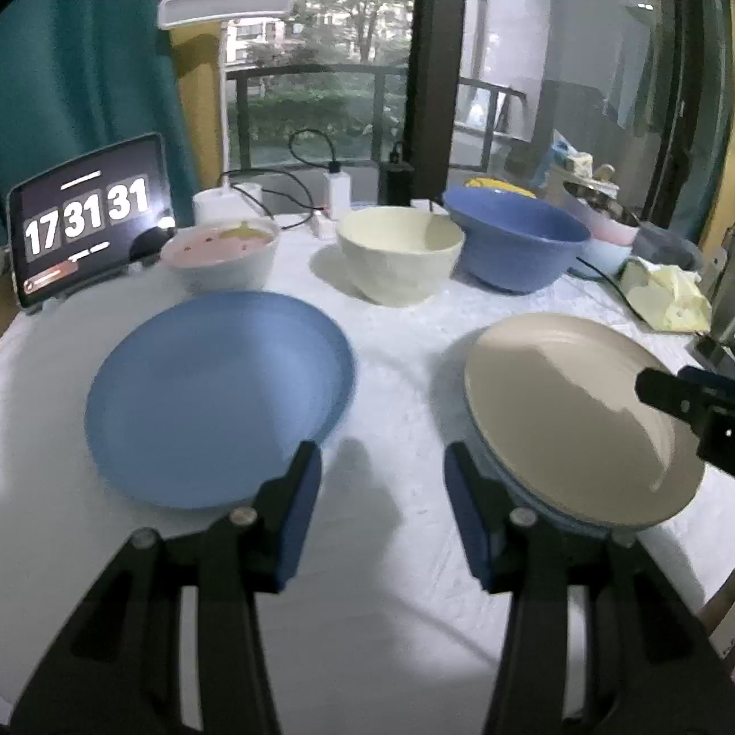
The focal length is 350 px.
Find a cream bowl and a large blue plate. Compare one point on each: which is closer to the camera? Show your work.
Cream bowl: at (402, 254), depth ≈ 25.7 cm
Large blue plate: at (204, 404), depth ≈ 21.4 cm
Comparison: 21.4 < 25.7
Closer to the camera: large blue plate
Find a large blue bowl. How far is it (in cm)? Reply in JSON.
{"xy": [521, 241], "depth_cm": 26.9}
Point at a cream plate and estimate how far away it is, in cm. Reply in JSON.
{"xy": [556, 406], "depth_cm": 22.5}
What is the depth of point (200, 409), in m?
0.21
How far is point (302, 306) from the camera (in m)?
0.27
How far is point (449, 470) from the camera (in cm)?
11.0
